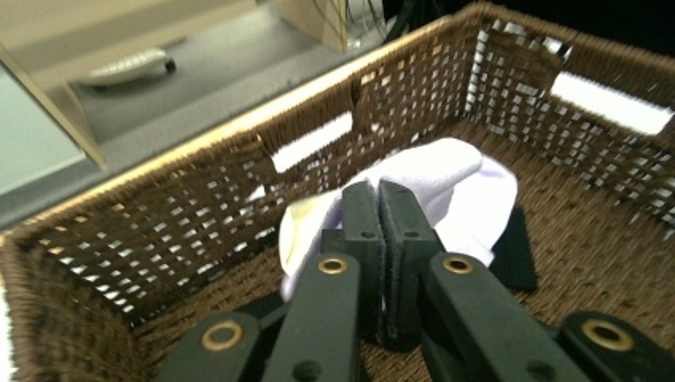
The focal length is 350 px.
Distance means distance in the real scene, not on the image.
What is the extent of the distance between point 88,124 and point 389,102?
66.39 inches

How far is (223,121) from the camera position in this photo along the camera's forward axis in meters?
1.44

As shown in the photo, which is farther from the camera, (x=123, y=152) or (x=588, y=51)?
(x=123, y=152)

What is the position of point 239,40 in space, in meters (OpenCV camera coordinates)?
(-0.537, -0.833, 1.908)

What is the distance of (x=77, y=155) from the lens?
1272 mm

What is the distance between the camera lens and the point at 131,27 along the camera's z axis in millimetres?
1151

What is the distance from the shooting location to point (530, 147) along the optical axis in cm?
33.4

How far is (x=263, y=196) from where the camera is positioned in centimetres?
26.7

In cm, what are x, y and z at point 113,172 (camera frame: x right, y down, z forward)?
(-84.4, -6.7, 129.9)

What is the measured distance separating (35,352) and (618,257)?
36.2 centimetres

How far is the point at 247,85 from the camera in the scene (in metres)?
1.61

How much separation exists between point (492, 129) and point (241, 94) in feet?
4.56

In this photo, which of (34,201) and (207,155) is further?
(34,201)

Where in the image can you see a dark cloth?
(516, 257)

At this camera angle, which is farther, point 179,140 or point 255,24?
point 255,24

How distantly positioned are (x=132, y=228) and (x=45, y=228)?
1.71 inches

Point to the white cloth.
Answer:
(457, 179)

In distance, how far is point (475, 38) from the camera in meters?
0.32

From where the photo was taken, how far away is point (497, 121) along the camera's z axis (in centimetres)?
34.9

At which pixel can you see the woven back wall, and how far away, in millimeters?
[182, 215], 234 millimeters
